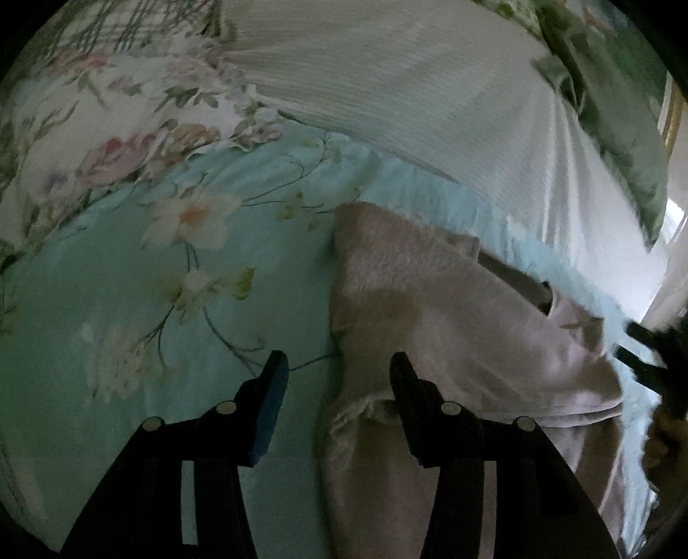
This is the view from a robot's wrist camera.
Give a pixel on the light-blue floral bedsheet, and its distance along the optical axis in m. 129,336, 0.15 m
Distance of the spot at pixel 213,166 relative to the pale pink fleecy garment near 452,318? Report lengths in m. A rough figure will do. about 0.33 m
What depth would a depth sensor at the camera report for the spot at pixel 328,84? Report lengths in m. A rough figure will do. about 0.39 m
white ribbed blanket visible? yep
